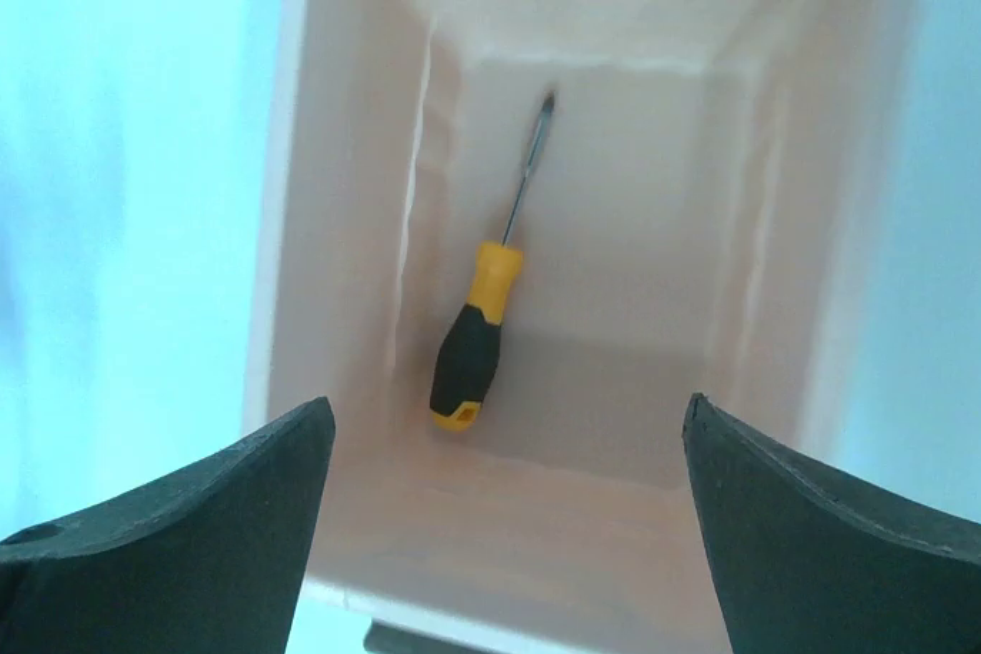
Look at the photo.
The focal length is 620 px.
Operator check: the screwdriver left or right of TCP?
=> left
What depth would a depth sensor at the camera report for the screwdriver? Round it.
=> ~0.34 m
